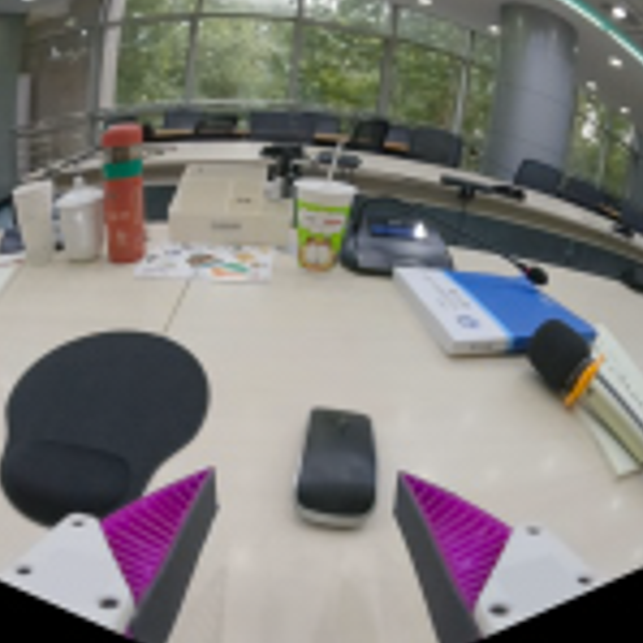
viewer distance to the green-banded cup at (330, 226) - 20.8 in.
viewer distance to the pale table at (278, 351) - 15.8 in.
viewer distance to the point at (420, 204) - 67.7 in.
